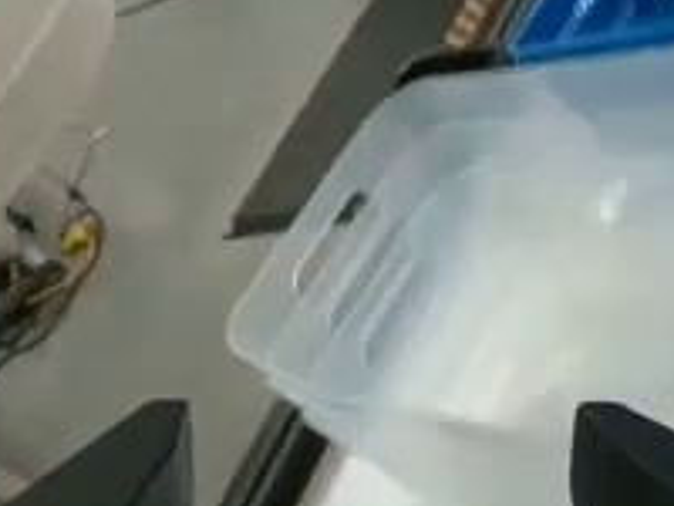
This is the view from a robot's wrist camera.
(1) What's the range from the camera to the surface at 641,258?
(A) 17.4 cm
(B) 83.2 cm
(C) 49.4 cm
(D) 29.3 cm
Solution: C
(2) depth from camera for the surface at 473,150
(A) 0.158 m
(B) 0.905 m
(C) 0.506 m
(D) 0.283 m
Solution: C
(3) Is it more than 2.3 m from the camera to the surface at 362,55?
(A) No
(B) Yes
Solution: B
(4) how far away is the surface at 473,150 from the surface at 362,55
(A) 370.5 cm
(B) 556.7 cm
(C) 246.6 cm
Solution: C
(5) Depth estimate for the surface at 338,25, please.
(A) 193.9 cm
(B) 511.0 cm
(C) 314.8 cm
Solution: C
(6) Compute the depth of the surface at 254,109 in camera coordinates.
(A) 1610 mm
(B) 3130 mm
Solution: B
